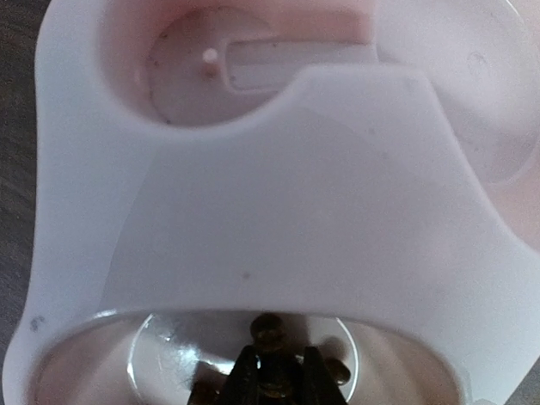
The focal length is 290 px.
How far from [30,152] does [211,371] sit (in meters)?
0.106

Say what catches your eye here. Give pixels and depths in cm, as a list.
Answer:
- pink double bowl [82,211]: 3.7 cm

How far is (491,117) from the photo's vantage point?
84 mm

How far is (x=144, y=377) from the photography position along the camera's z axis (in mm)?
90

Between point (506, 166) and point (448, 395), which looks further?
point (506, 166)

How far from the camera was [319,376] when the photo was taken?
0.231 ft

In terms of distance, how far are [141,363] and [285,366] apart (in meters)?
0.053

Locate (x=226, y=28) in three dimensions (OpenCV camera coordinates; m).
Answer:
(-0.010, -0.039, 0.057)

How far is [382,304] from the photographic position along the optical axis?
0.042 metres

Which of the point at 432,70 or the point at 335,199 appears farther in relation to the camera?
the point at 432,70

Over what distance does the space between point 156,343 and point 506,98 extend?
16.2 cm

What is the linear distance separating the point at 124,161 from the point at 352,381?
0.365ft

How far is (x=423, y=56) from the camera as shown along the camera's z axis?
0.080 meters

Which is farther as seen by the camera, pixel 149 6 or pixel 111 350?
pixel 111 350

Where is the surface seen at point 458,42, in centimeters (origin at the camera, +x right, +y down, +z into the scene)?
(6.9, -5.9, 7.9)

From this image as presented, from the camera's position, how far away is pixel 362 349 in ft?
0.303

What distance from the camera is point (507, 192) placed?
0.082 metres

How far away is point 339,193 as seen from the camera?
40mm
